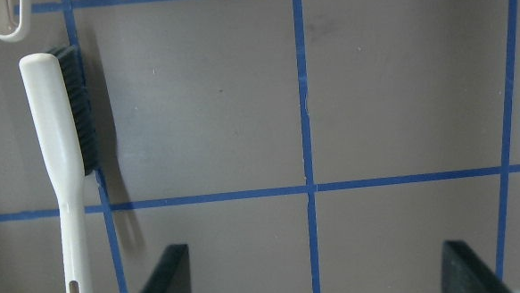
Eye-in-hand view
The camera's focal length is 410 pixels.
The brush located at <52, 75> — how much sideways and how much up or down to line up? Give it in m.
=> Left 0.234 metres / up 0.062 metres.
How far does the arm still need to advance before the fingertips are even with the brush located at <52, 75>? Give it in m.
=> 0.243 metres.
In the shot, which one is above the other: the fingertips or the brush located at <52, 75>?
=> The brush located at <52, 75>.
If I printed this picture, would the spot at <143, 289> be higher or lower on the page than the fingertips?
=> Lower.
